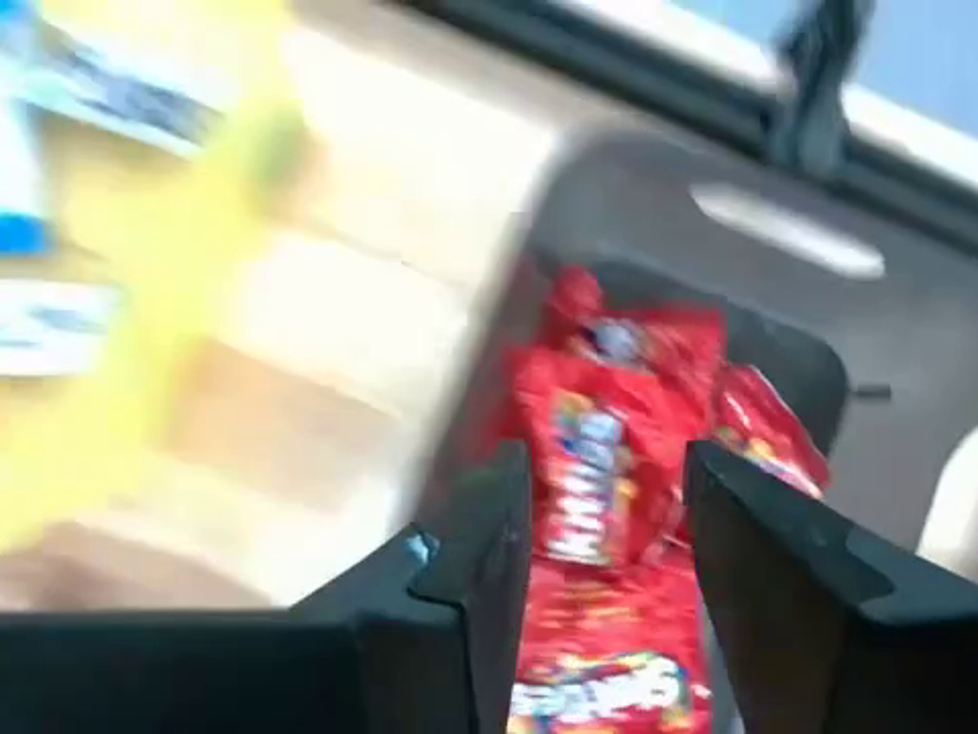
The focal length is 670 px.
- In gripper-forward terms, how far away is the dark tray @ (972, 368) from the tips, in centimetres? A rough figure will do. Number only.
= 14
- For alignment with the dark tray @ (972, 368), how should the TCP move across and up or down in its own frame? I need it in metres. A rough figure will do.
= right 0.15 and down 0.04
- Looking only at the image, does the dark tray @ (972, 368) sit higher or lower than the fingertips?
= higher
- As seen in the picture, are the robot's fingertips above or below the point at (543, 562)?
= above
